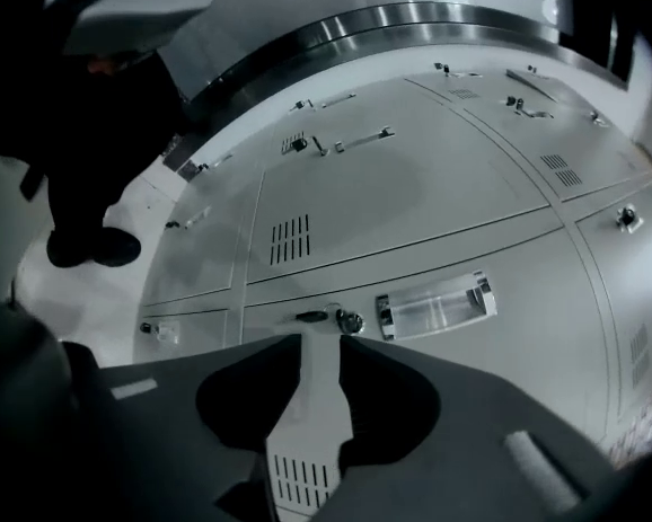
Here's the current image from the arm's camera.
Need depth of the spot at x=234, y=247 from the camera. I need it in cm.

Estimated at 28.1 centimeters.

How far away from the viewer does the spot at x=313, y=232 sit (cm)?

About 22.8 centimeters.

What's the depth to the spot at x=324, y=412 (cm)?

Looks like 14.5 centimeters.

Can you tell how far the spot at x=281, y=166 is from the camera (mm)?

About 333 millimeters from the camera.

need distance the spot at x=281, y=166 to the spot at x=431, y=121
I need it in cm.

That's roughly 31.7 centimeters.

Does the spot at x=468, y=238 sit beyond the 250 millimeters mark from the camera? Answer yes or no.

No.

